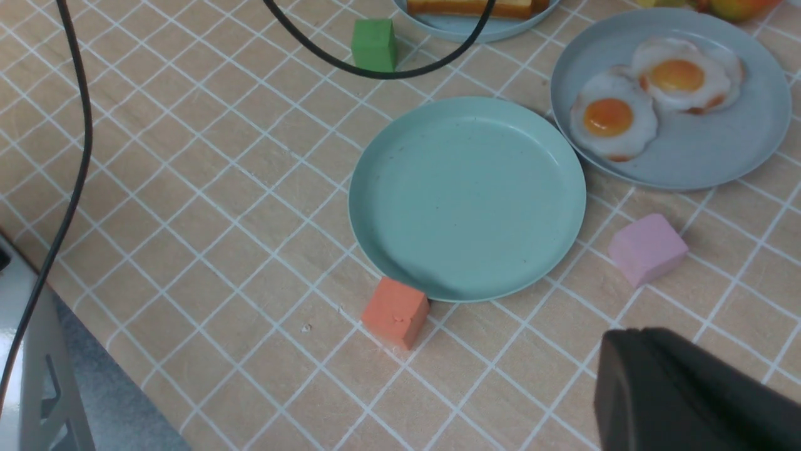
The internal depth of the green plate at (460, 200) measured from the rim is 1.4 cm.
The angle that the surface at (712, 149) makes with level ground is 3 degrees.
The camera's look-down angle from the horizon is 61 degrees.
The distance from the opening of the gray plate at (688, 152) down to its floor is 1.6 cm.
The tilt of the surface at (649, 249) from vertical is 89 degrees.
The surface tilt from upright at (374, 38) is 88 degrees.
